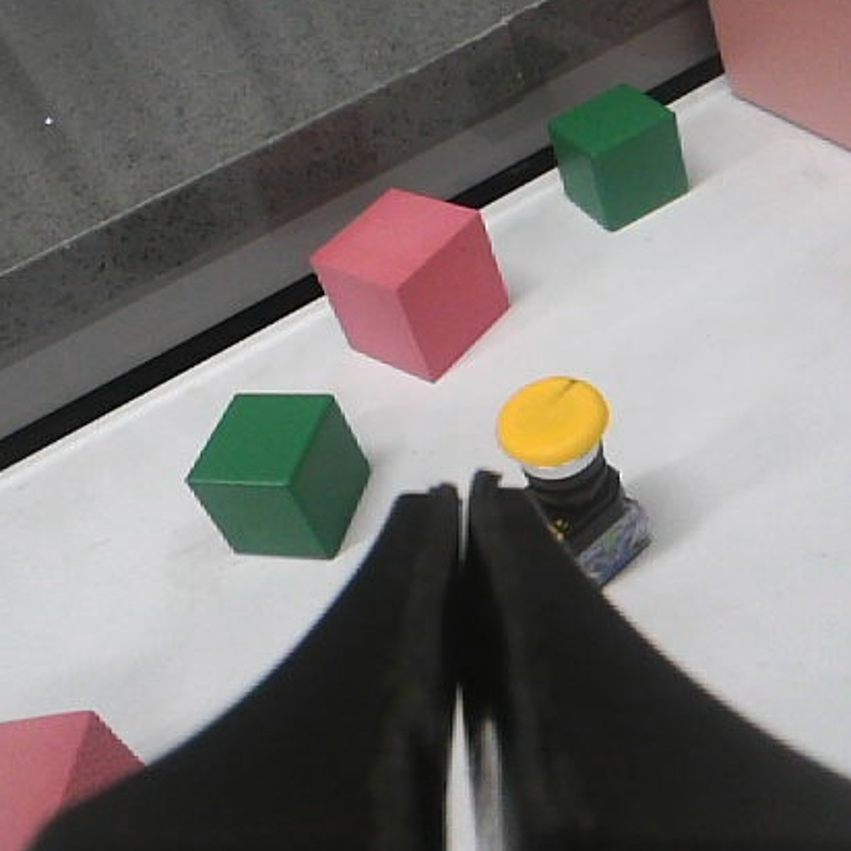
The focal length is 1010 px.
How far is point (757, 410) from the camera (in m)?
0.408
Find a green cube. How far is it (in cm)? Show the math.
Position in the image: (281, 469)
Edges: (188, 476), (366, 476)
Size in pixels = 366 - 188 = 178 px
Real size ≈ 7.5 cm
Distance from the camera = focal length × real size / size in pixels = 1010 × 7.5 / 178 = 42.6 cm
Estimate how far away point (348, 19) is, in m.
0.595
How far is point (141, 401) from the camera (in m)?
0.538
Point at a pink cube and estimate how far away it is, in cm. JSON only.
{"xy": [410, 273], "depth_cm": 44.9}
